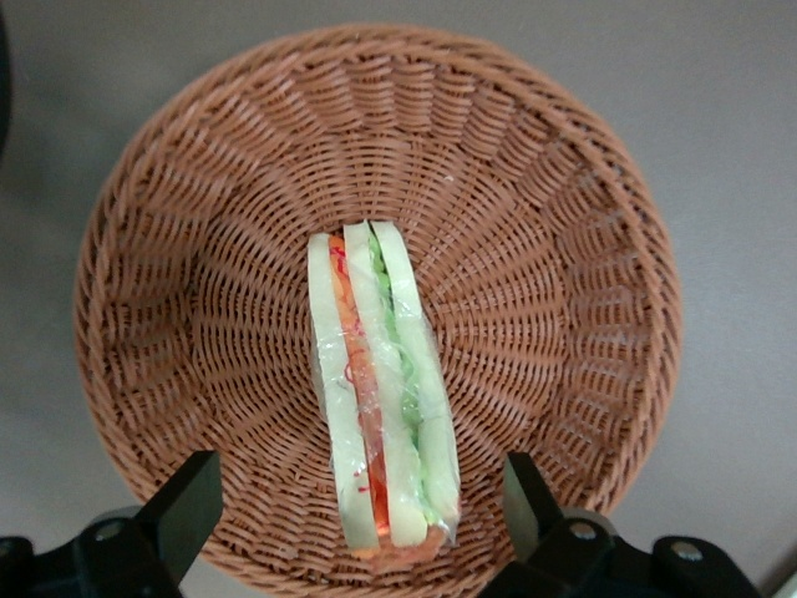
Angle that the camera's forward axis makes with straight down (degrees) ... 9
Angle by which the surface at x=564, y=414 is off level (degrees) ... 61
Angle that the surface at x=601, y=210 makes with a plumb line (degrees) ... 26
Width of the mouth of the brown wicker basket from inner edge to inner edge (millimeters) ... 268
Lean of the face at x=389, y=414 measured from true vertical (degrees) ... 46
